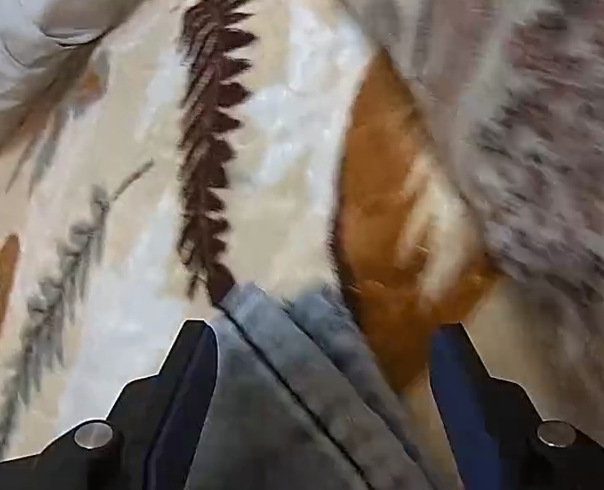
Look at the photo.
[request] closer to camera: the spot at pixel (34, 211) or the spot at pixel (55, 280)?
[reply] The spot at pixel (55, 280)
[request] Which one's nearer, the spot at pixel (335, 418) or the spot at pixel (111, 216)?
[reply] The spot at pixel (335, 418)
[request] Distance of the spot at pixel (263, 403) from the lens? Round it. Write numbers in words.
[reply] Sixteen centimetres
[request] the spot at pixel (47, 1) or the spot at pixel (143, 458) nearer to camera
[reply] The spot at pixel (143, 458)
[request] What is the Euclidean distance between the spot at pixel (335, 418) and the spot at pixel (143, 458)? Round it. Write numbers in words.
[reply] Eight centimetres
